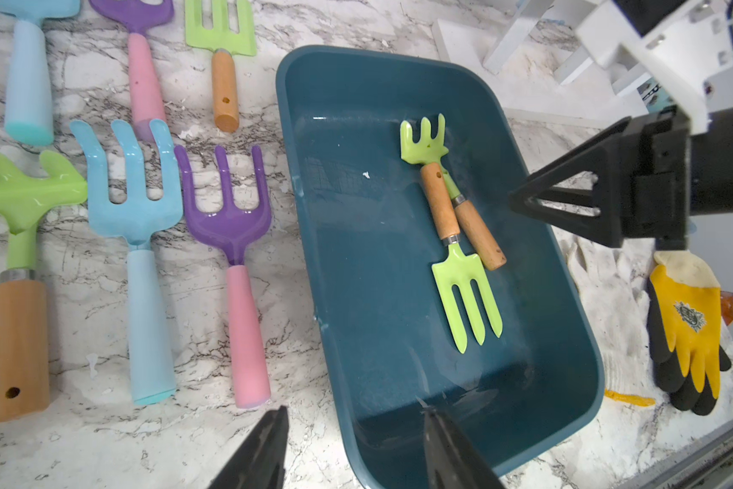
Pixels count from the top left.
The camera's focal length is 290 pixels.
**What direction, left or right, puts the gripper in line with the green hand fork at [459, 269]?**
right

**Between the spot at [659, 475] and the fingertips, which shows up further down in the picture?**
the spot at [659, 475]

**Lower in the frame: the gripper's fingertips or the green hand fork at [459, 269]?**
the gripper's fingertips

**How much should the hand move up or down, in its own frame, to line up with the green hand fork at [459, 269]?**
down by 6.2cm

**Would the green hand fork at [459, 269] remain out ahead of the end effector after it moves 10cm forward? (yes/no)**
yes

